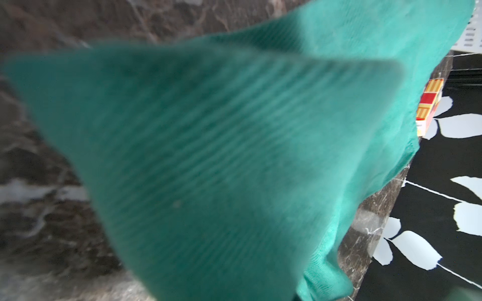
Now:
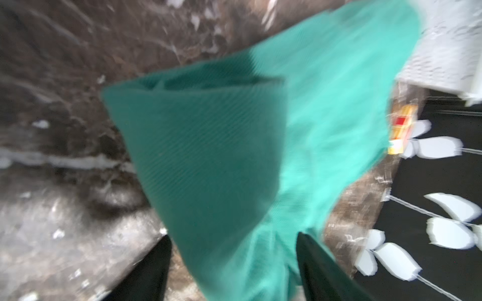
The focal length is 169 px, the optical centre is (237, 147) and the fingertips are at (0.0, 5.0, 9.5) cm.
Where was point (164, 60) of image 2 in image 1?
[110, 14]
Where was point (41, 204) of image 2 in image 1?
out of view
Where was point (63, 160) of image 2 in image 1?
out of view
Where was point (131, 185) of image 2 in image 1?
[81, 218]
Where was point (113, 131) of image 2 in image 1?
[33, 140]
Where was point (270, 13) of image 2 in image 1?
out of view
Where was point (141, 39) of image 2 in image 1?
out of view
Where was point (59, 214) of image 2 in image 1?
out of view
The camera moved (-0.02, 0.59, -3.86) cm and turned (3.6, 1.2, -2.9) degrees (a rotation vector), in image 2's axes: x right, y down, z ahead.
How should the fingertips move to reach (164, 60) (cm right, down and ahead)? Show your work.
Same point in image 1: (110, 14)
Lens distortion: small
Without the rotation = (110, 14) rotated by (-3.6, -1.2, 2.9) degrees = (117, 23)
Parallax in x = 117 - 164 = -47 px
Pixels from centre = 117 - 237 = -120 px
Depth = (focal length * move right - pixels from centre * move ahead) / parallax = (169 * (-0.02) - (-120) * (-3.86)) / (-47) = (-3.38 - 463.2) / (-47) = -466.58 / (-47) = 9.9 cm
Right of the camera ~ -4.3 cm
Down from the camera ~ -4.8 cm
Offset = (right, down, depth) - fingertips = (-4.3, -4.8, 9.9) - (0.0, 5.0, 9.5) = (-4.3, -9.8, 0.4) cm
If I closed now, would that point be between the fingertips? no
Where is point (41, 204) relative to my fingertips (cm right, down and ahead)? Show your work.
Same point in image 1: out of view, so can't triangulate
Depth ~ 8.2 cm
Right of the camera ~ -9.6 cm
Down from the camera ~ 2.6 cm
Offset = (right, down, depth) - fingertips = (-9.6, 2.6, 8.2) - (0.0, 5.0, 9.5) = (-9.6, -2.4, -1.3) cm
If I closed now, would that point be between the fingertips? no
